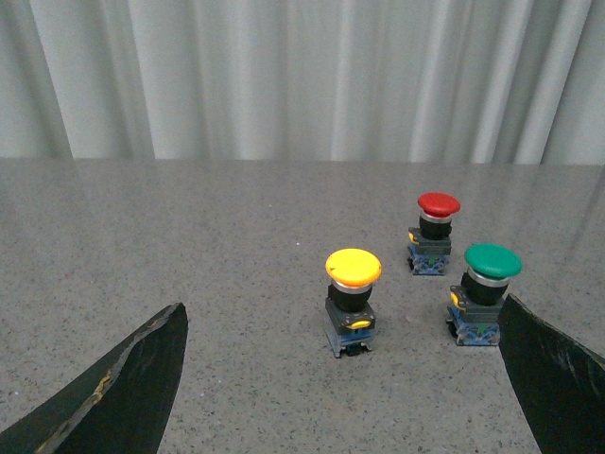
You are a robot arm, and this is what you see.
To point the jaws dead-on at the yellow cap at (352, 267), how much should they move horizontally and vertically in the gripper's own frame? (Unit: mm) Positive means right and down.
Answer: [25, 80]
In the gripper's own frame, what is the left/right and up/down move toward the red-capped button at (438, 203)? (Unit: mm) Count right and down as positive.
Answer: [116, 80]
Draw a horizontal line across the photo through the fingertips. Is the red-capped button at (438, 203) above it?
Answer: Yes
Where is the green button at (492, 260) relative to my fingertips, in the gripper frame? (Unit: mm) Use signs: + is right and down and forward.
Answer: [125, 79, 141]
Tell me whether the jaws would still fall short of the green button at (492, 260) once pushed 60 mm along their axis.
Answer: Yes
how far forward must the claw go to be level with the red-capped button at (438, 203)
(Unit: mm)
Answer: 234
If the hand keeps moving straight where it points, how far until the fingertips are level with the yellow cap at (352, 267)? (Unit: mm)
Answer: 135
